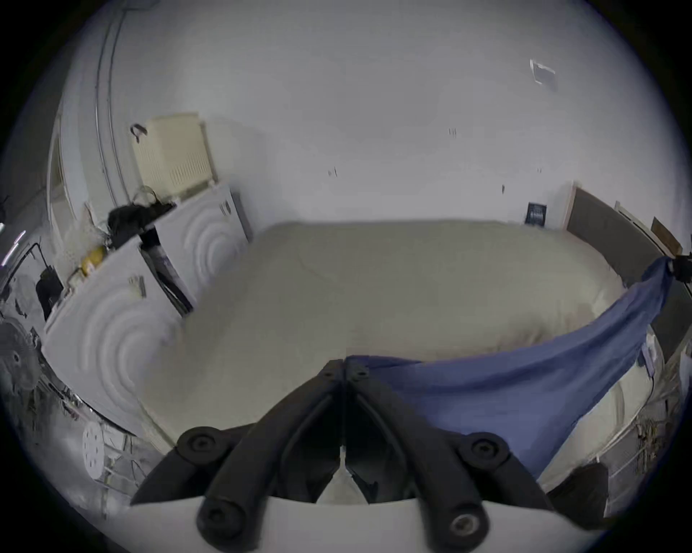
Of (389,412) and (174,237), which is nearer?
(389,412)

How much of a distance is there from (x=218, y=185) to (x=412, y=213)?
3.588 feet

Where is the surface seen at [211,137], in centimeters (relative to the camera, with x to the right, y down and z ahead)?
(-83.8, -87.1, 88.8)

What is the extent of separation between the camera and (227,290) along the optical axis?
2.304 feet

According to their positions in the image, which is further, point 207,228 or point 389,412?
point 207,228

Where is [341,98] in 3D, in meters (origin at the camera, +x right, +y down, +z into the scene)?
(-0.024, -0.871, 0.741)

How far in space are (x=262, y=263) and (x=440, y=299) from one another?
0.69 metres

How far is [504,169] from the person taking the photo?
31.36 inches

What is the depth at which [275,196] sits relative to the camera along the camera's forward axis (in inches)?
43.96

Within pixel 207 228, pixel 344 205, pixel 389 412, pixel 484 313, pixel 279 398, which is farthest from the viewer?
pixel 344 205

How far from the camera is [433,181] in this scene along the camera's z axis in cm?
93.7

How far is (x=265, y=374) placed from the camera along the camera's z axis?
16.84 inches

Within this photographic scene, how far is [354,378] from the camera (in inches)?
3.54

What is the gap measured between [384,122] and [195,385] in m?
1.26

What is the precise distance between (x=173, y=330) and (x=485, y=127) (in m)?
1.72

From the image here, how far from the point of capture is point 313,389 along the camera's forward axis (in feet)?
0.27

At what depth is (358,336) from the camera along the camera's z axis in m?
0.49

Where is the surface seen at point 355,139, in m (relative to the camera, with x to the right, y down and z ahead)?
(0.045, -0.689, 0.872)

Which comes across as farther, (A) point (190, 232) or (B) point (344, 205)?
(B) point (344, 205)

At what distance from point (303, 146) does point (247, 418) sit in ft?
3.78

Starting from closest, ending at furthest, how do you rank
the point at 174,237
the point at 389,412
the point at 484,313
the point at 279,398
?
the point at 389,412 < the point at 279,398 < the point at 484,313 < the point at 174,237

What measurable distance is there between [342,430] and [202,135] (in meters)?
1.45

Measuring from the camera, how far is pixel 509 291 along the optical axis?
0.53 meters
